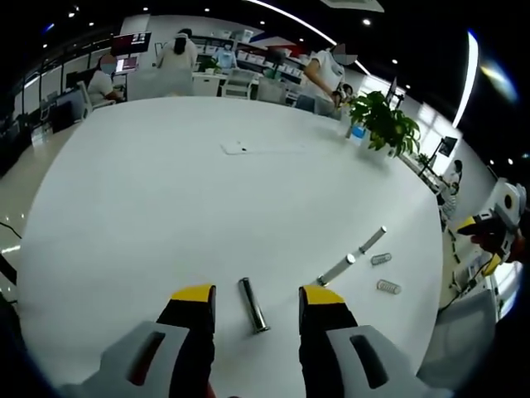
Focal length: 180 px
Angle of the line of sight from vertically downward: 51°
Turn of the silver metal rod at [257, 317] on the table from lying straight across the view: 66°
